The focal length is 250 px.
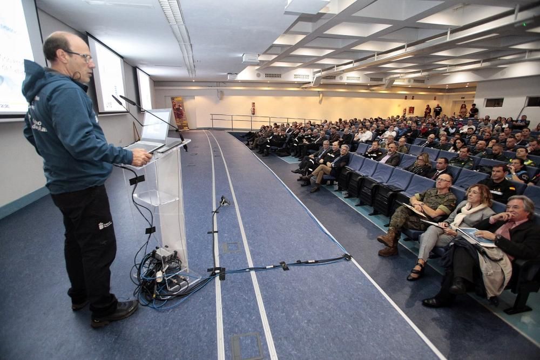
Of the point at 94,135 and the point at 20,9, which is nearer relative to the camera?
the point at 94,135

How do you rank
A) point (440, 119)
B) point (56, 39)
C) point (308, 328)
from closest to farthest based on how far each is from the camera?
point (56, 39)
point (308, 328)
point (440, 119)

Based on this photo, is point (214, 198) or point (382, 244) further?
point (214, 198)

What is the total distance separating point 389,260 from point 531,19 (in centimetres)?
631

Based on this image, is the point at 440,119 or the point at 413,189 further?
the point at 440,119

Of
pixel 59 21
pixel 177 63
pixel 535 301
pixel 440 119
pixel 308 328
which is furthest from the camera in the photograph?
pixel 440 119

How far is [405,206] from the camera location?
2.91 meters

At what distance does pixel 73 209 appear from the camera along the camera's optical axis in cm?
151

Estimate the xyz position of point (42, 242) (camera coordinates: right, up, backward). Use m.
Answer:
(-2.51, -0.69, -2.81)

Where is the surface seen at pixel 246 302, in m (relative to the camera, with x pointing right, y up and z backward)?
(-0.19, -1.01, -2.09)

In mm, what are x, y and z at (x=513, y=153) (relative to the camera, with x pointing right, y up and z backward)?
(5030, 547, -5246)

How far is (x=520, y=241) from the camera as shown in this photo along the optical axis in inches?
80.9

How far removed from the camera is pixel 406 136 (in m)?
8.83

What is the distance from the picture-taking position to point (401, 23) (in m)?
5.79

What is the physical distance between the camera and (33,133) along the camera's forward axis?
1456mm

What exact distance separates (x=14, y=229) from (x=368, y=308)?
13.1 feet

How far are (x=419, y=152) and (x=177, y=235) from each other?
20.1ft

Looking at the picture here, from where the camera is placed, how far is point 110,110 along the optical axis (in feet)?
21.9

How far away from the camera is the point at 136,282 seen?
2240 mm

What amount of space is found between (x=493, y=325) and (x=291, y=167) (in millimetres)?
5652

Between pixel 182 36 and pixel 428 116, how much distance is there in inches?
762

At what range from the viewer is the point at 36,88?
53.7 inches

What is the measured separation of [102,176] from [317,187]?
4.07 m
